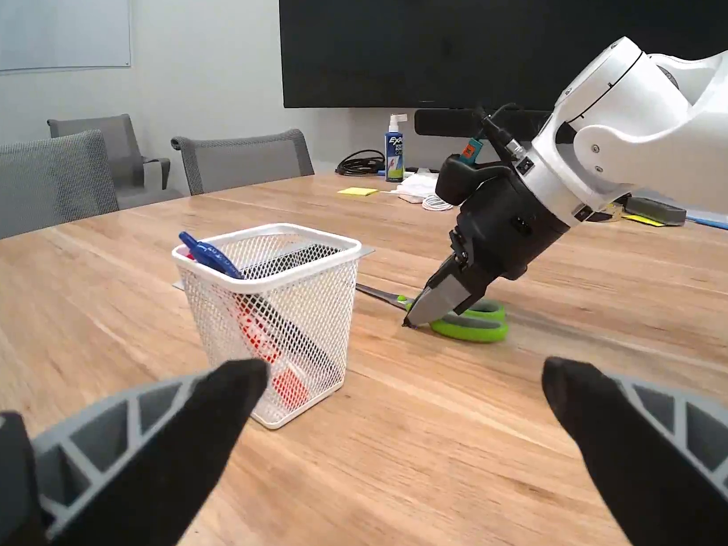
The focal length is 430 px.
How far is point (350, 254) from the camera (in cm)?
27.1
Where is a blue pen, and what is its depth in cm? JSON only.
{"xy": [211, 253], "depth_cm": 24.3}
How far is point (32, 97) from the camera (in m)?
1.85
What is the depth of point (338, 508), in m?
0.22
